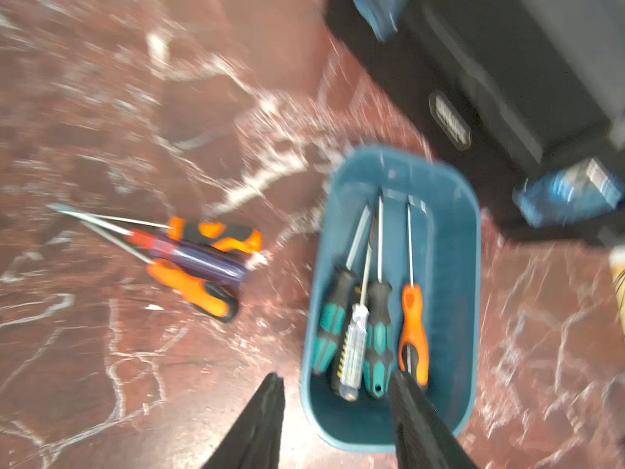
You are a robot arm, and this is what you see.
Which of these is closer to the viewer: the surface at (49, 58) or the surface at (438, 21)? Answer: surface at (438, 21)
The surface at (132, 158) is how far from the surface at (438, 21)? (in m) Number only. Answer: 0.307
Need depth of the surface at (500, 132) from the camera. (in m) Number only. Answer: 0.238
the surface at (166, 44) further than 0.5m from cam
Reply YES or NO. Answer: NO
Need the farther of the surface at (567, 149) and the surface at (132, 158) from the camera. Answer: surface at (132, 158)
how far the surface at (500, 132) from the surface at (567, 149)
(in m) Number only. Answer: 0.055
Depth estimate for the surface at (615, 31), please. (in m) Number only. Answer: 0.170
